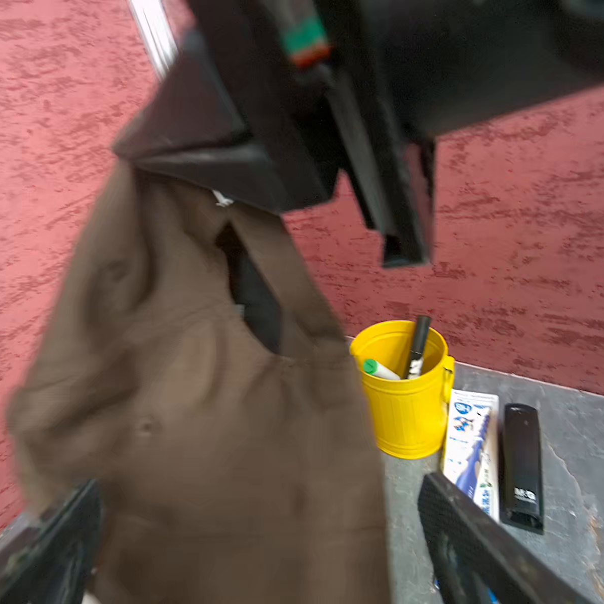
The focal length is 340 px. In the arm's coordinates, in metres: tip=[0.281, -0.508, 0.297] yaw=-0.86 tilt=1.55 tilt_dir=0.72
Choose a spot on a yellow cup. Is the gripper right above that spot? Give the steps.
Yellow cup: at (405, 414)
Spot straight below the gripper: below the image
Error right in the image: about 0.093 m
Error up in the image: about 0.201 m
Image right, in the arm's axes = (cos(yaw), sin(yaw)) = (cos(-0.86), sin(-0.86)) = (0.652, -0.758)
Image up, in the arm's axes = (-sin(yaw), cos(yaw)) = (0.758, 0.652)
Move = error right * image right + error up * image up = 0.093 * (0.652, -0.758) + 0.201 * (0.758, 0.652) = (0.213, 0.061) m
New position = tip + move = (0.281, -0.508) + (0.213, 0.061) = (0.494, -0.447) m
Length of the move = sqrt(0.213^2 + 0.061^2) = 0.222 m
Lined up (within 0.02 m)? 0.222 >= 0.02, so no
